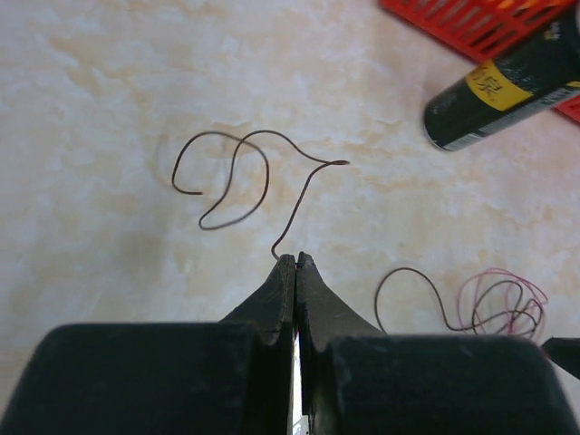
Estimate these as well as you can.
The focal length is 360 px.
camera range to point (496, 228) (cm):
35.9
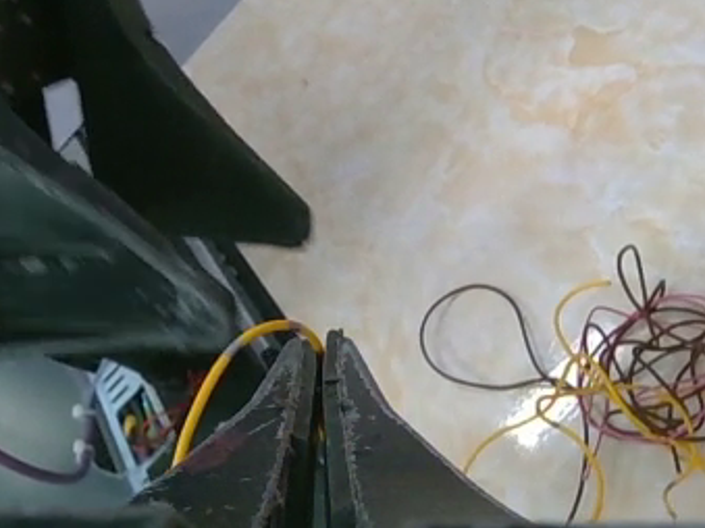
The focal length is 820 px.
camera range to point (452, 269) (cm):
45.9
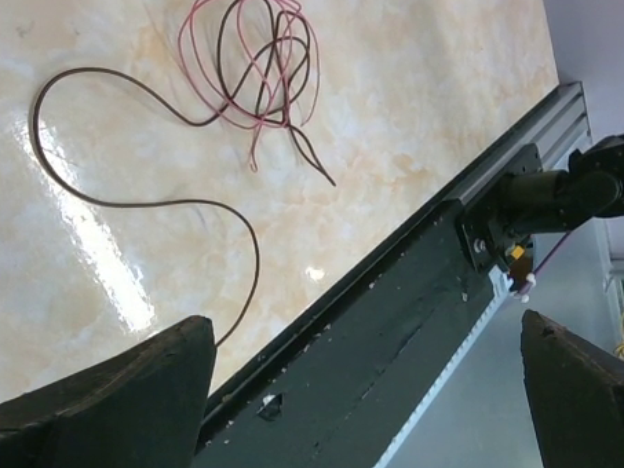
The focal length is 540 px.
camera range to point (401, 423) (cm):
41.1
